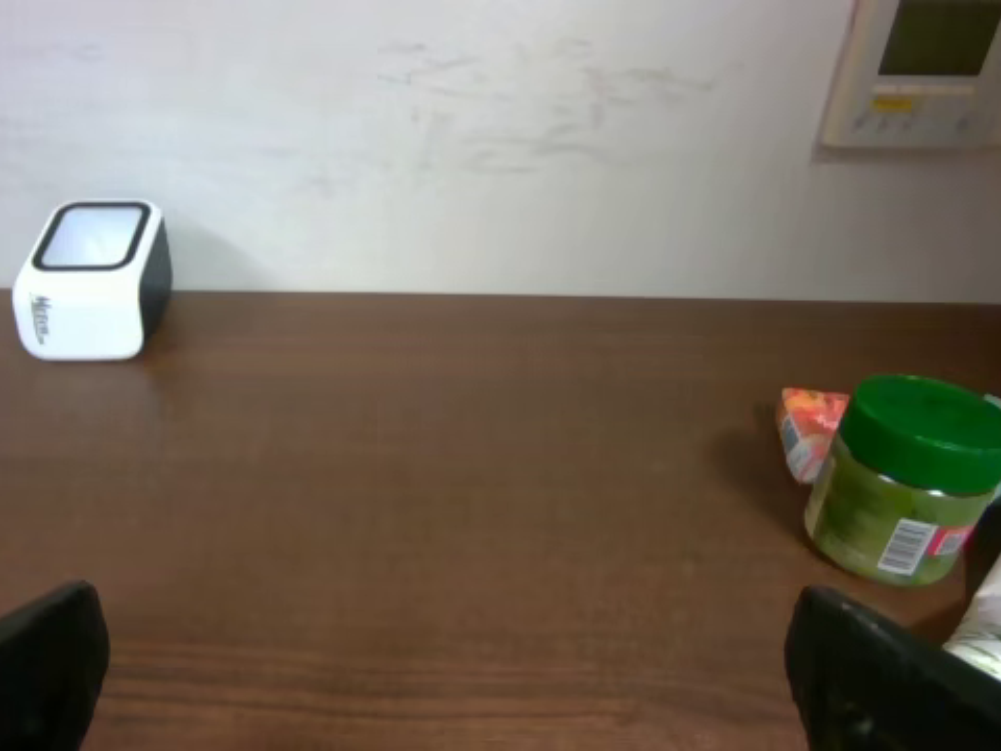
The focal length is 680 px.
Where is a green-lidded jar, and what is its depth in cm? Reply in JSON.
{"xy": [924, 447], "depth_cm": 28.5}
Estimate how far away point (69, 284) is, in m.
0.49
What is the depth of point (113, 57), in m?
0.54
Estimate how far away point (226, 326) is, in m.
0.57
